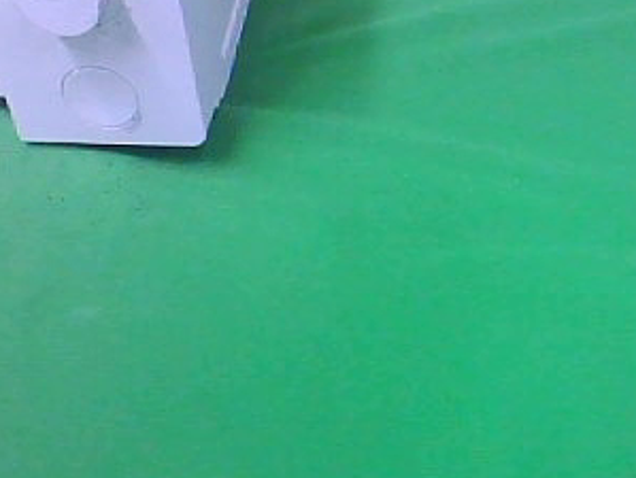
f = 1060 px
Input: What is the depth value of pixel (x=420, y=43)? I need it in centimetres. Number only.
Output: 61.9
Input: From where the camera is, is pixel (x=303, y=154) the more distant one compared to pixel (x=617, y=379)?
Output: Yes
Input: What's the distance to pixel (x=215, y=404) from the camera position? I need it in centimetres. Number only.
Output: 44.5
